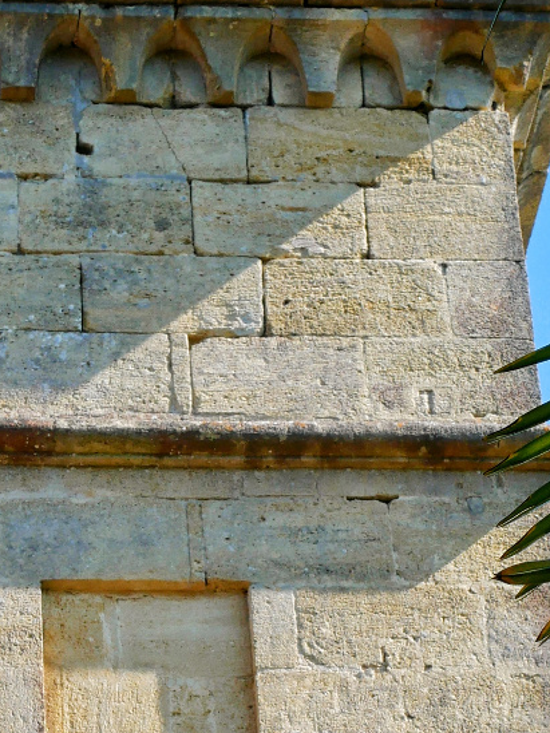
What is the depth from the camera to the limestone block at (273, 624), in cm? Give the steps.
Edge pixels: (272, 588), (278, 669)
Physical size across the line of sight ≈ 26.2 cm
Size in the image = √((278 − 272)² + (669 − 588)²) = 81 px
Focal length ≈ 3700 px
Depth = focal length × physical size ÷ size in the image = 3700 × 26.2 ÷ 81 = 1196.8 cm
